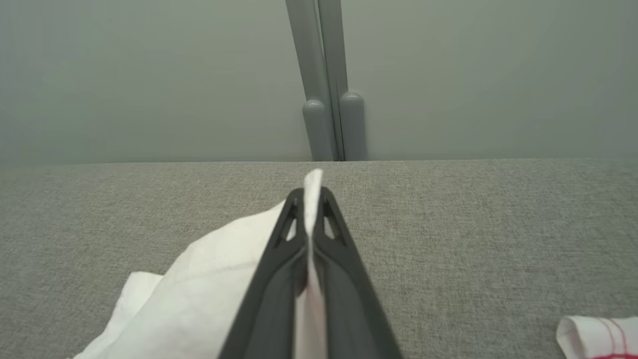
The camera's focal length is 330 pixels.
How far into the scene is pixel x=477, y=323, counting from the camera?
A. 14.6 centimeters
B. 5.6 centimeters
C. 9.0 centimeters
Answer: A
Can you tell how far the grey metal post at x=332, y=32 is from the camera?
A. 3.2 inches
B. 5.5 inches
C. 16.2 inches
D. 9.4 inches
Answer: C
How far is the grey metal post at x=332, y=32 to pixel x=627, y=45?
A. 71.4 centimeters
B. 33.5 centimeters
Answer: B
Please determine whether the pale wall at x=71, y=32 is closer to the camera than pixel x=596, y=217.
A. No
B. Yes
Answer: A
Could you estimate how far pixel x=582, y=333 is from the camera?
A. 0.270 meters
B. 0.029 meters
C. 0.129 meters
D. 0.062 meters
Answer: C
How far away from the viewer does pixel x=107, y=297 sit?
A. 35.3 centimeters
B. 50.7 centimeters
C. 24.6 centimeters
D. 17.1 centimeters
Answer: D
